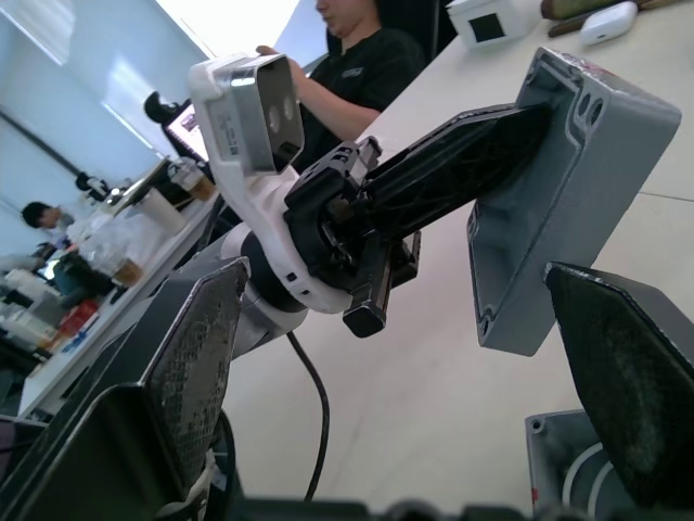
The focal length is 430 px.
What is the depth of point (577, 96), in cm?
10.6
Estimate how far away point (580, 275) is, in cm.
8.8
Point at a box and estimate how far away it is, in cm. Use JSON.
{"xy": [485, 22], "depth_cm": 68.4}
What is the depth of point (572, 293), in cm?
9.0
